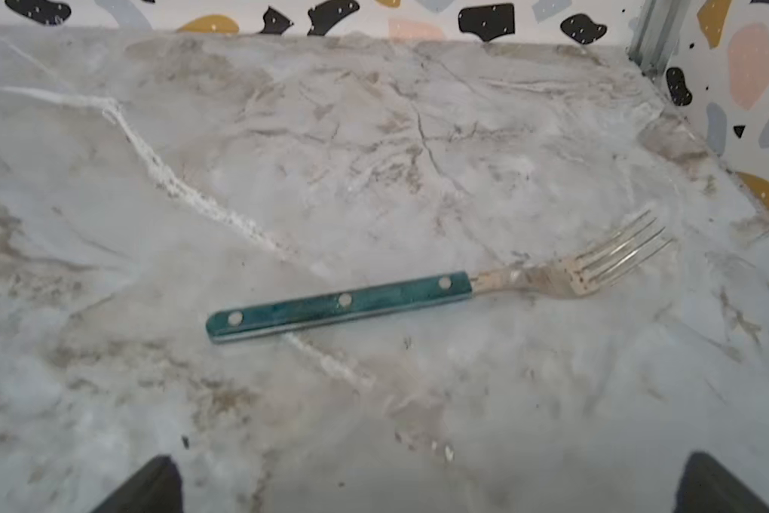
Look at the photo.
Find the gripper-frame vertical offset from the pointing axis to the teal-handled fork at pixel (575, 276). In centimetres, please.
down by 6.3
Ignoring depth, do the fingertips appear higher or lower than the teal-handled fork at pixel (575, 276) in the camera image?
lower
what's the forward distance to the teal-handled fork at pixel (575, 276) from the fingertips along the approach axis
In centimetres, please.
14.9
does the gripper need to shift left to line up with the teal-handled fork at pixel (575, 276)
no
